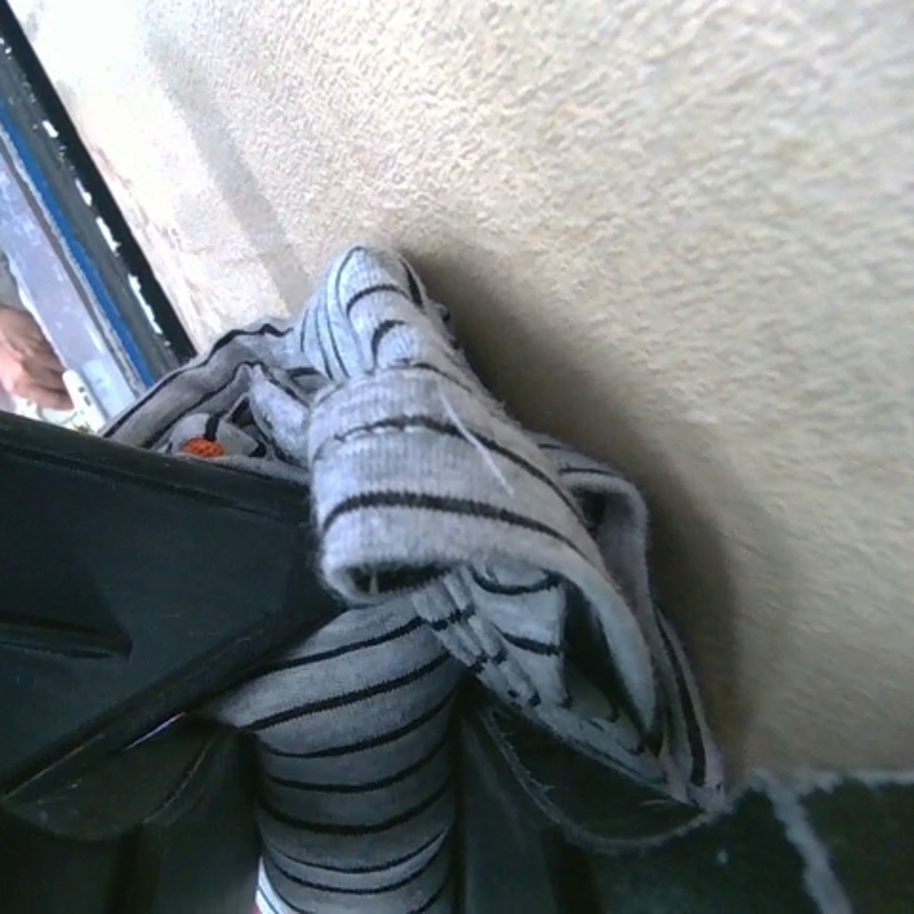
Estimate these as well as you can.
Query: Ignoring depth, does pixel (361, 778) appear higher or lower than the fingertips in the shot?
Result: lower
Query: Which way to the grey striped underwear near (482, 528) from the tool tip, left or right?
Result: right
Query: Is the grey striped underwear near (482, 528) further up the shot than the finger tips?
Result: yes
